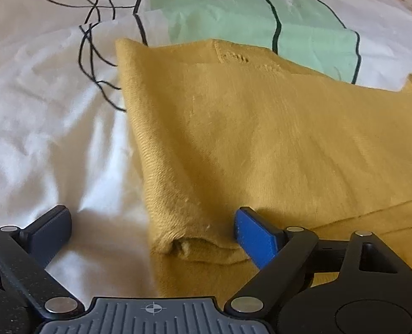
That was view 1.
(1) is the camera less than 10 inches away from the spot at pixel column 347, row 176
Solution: yes
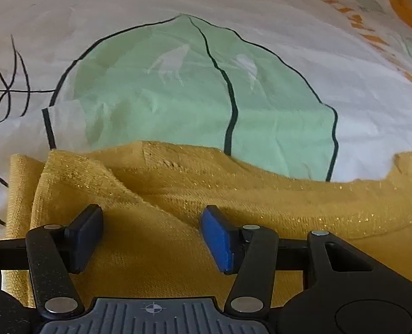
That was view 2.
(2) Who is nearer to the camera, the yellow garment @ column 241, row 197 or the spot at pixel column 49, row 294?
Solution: the spot at pixel column 49, row 294
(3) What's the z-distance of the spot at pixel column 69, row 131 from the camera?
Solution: 6.6 inches
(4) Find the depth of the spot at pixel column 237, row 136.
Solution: 8.4 inches
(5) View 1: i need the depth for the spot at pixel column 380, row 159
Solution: 7.4 inches
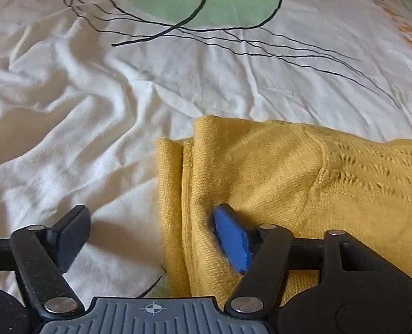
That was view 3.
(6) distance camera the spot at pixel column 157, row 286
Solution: 5.2 inches
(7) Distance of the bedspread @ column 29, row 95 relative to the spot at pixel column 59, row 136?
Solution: 1.6 inches
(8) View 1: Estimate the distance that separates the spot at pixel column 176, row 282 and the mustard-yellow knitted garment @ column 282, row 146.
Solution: 3.9 inches
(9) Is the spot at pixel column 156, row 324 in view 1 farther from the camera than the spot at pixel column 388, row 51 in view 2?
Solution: no
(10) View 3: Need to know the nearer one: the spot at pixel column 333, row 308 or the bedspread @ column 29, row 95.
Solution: the spot at pixel column 333, row 308
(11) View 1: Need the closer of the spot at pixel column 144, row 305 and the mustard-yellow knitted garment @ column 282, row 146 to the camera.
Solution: the spot at pixel column 144, row 305
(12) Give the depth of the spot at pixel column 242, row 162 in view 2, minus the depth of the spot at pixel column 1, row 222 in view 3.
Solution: 3.2 inches
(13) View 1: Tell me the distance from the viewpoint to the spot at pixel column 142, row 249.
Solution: 4.9 inches
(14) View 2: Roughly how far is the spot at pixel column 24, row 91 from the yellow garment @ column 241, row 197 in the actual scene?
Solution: 6.0 inches
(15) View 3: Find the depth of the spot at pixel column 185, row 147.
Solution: 7.0 inches
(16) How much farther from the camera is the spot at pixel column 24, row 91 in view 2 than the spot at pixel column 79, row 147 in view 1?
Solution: 1.3 inches
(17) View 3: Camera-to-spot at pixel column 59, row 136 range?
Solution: 6.6 inches
